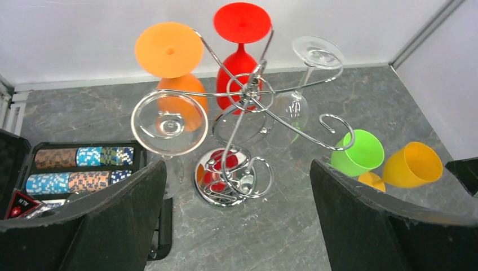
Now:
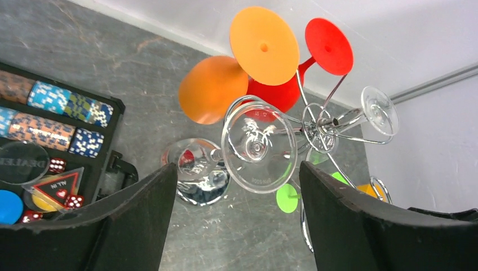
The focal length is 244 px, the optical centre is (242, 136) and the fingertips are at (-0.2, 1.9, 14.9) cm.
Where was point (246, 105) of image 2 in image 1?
[150, 99]
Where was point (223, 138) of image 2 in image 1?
[136, 127]
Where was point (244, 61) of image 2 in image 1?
[154, 68]
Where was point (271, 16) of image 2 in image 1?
[168, 25]
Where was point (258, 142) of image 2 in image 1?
[170, 121]
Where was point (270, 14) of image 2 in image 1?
[166, 25]
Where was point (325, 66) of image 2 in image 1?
[242, 40]
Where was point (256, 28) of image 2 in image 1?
[158, 40]
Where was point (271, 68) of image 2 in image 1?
[179, 63]
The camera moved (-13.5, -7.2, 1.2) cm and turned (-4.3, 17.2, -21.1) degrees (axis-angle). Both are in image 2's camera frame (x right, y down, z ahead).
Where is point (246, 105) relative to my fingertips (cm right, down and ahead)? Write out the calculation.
In image 1: (150, 99)
Lens distortion: small
With the camera's turn undone = (150, 99) rotated by (4.3, -17.2, 21.1) degrees = (80, 20)
Shift in x = 80 − 246 = -166 px
Pixels from centre = 80 − 242 = -162 px
Depth = (focal length × move right − pixels from centre × move ahead) ÷ shift = (244 × (-13.5) − (-162) × 1.2) ÷ (-166) = (-3294 − (-194.4)) ÷ (-166) = -3099.6 ÷ (-166) = 18.7 cm
Right of the camera = (x − centre x) × depth ÷ focal length = (246 − 242) × 18.7 ÷ 244 = 0.3 cm
Down from the camera = (y − centre y) × depth ÷ focal length = (105 − 136) × 18.7 ÷ 244 = -2.4 cm
Offset = (right, down, depth) − fingertips = (0.3, -2.4, 18.7) − (-0.2, 1.9, 14.9) = (0.5, -4.3, 3.8) cm
Between the fingers? no
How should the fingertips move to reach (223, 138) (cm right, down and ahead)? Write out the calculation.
In image 1: (136, 127)
Lens distortion: small
With the camera's turn undone = (136, 127) rotated by (4.3, -17.2, 21.1) degrees = (49, 44)
Shift in x = 49 − 223 = -174 px
Pixels from centre = 49 − 242 = -193 px
Depth = (focal length × move right − pixels from centre × move ahead) ÷ shift = (244 × (-13.5) − (-193) × 1.2) ÷ (-174) = (-3294 − (-231.6)) ÷ (-174) = -3062.4 ÷ (-174) = 17.6 cm
Right of the camera = (x − centre x) × depth ÷ focal length = (223 − 242) × 17.6 ÷ 244 = -1.4 cm
Down from the camera = (y − centre y) × depth ÷ focal length = (138 − 136) × 17.6 ÷ 244 = 0.1 cm
Offset = (right, down, depth) − fingertips = (-1.4, 0.1, 17.6) − (-0.2, 1.9, 14.9) = (-1.2, -1.8, 2.7) cm
Between the fingers? no
